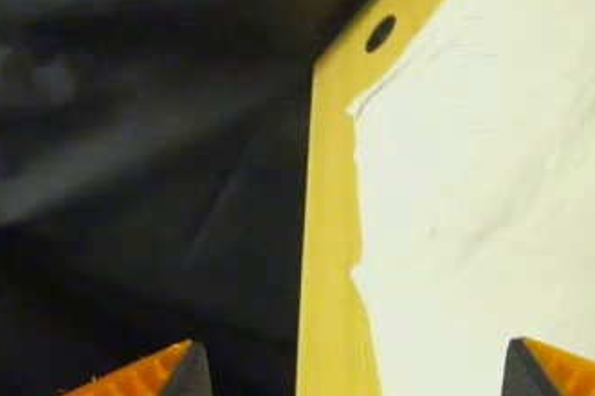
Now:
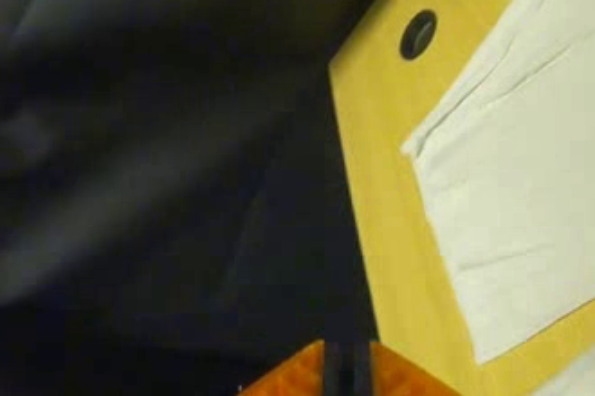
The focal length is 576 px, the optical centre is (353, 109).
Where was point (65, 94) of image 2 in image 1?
[93, 47]
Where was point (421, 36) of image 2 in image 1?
[382, 35]
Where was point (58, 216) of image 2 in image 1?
[65, 152]
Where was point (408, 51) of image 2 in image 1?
[371, 46]
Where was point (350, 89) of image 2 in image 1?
[325, 80]
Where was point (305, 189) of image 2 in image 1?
[275, 159]
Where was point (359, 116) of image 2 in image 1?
[327, 101]
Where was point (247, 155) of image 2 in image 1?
[230, 121]
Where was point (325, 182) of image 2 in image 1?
[293, 156]
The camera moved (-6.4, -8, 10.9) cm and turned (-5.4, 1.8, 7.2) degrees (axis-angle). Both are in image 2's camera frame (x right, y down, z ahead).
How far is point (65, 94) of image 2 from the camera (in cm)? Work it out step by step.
Same point in image 1: (93, 47)
Lens distortion: too large to triangulate
Estimated depth ≈ 46.0 cm
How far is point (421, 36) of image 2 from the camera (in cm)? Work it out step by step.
Same point in image 1: (382, 35)
Lens distortion: too large to triangulate
Estimated depth ≈ 50.6 cm
